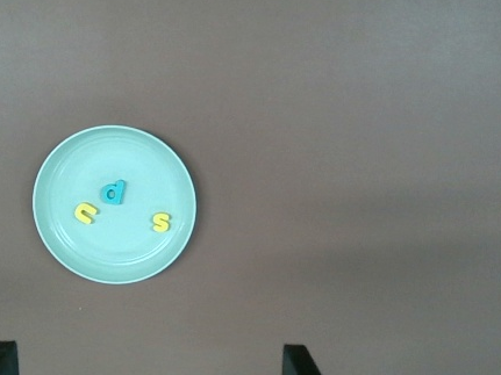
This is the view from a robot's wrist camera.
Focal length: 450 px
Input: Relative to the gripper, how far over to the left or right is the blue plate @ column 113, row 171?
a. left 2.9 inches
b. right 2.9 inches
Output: a
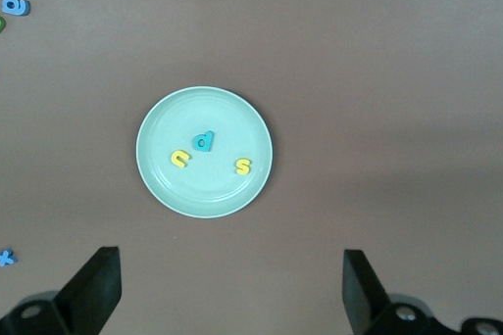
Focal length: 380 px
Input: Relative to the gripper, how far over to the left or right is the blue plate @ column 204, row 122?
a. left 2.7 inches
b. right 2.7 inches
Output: a
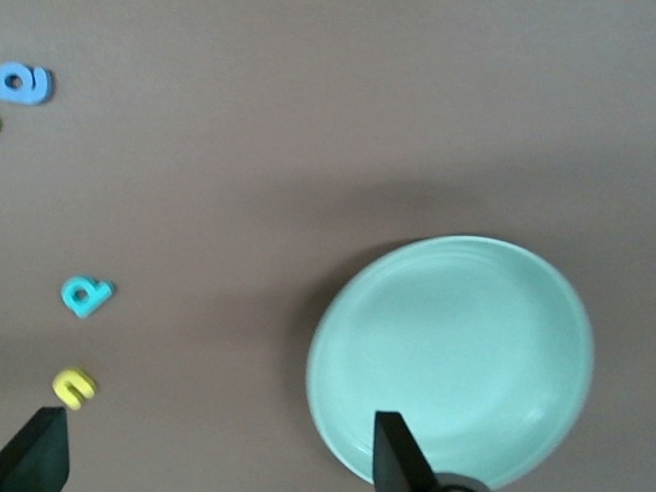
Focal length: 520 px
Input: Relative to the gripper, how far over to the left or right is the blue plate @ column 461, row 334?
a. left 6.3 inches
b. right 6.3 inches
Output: b
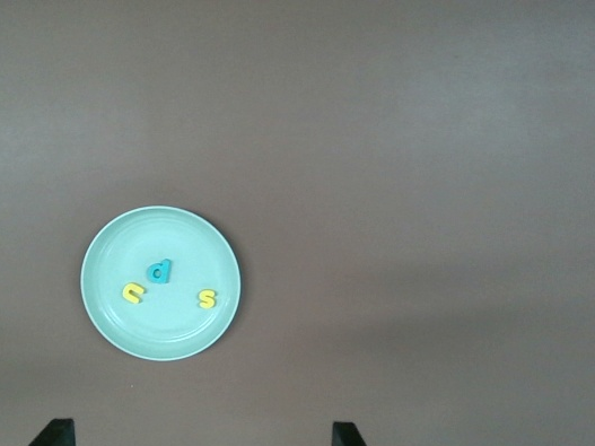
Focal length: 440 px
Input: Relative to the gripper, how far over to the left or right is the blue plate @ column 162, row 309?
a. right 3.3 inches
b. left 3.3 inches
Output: b
